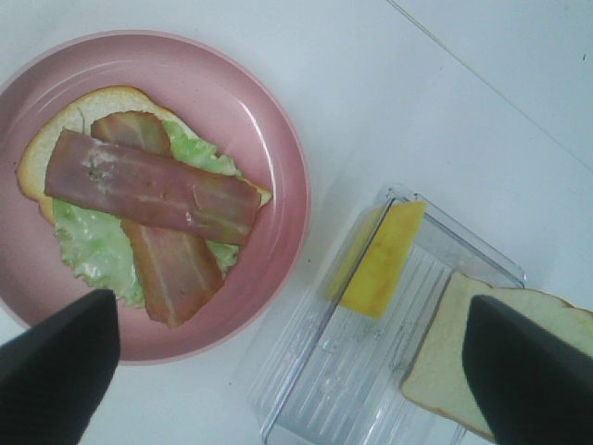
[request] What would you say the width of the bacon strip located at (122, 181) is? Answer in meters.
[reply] 0.043 m.
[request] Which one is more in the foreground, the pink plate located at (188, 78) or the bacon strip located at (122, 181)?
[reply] The bacon strip.
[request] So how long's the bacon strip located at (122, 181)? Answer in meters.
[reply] 0.123 m.
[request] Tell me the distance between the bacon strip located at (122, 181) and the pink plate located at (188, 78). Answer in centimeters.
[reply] 8.9 cm.
